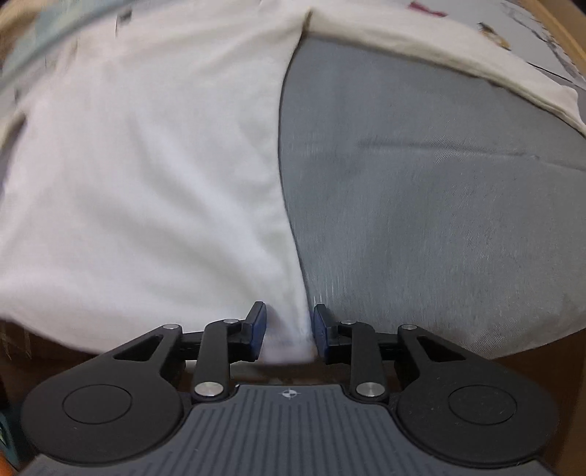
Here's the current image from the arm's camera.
[request] Which would the camera see as farther away: point 212,147 or point 484,307? Return JSON.
[reply] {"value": "point 212,147"}
[request] Depth to point 172,56, please. (in centimeters) Return JSON.
[reply] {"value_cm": 26.8}
[request] Guess how far point 265,107 is from the lens. (in centimeters) Return JSON.
[reply] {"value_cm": 23.1}
[request] Along the viewing direction, how far away is point 309,24, in centimeters? Return JSON.
[reply] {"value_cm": 26.3}
[request] Please determine whether point 115,157 is closer to the camera than point 170,269. Return JSON.
[reply] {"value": false}
